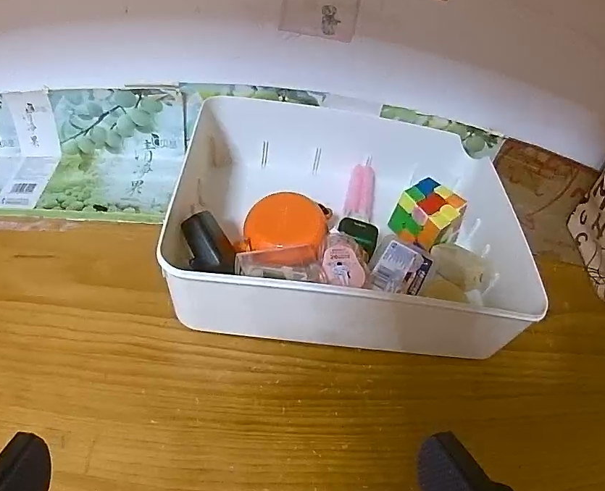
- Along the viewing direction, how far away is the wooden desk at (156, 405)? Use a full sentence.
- Looking through the camera, the wooden desk at (156, 405) is about 0.31 meters away.
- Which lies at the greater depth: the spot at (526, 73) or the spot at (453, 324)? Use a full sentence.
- Seen from the camera, of the spot at (526, 73) and the spot at (453, 324) the further one is the spot at (526, 73).
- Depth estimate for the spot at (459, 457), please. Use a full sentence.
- Measured from the camera, the spot at (459, 457) is 0.09 meters away.
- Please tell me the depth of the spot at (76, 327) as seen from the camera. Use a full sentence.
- Looking through the camera, the spot at (76, 327) is about 0.34 meters away.
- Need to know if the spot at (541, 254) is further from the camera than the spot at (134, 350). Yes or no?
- Yes.
